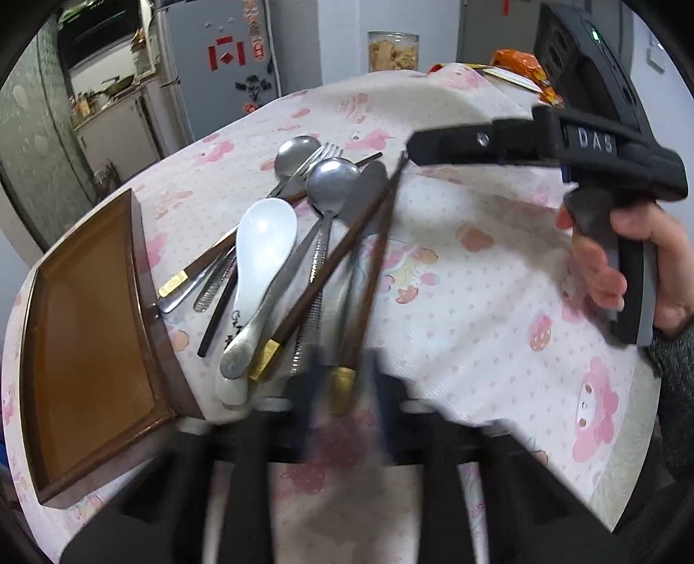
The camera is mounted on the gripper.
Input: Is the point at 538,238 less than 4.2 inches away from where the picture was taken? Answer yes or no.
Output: No.
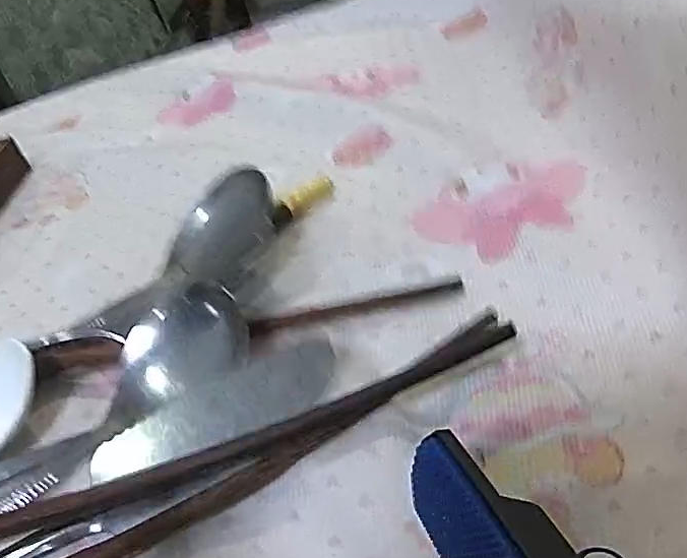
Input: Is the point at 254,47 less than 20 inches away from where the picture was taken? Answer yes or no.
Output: Yes.
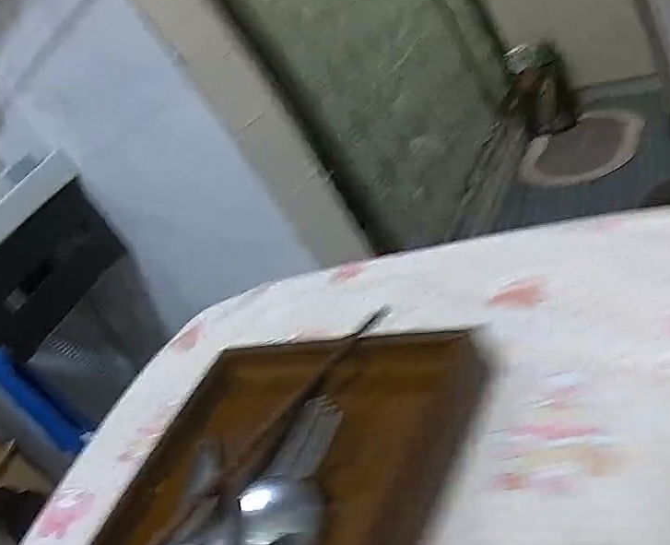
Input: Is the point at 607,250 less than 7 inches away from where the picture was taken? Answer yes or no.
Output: No.
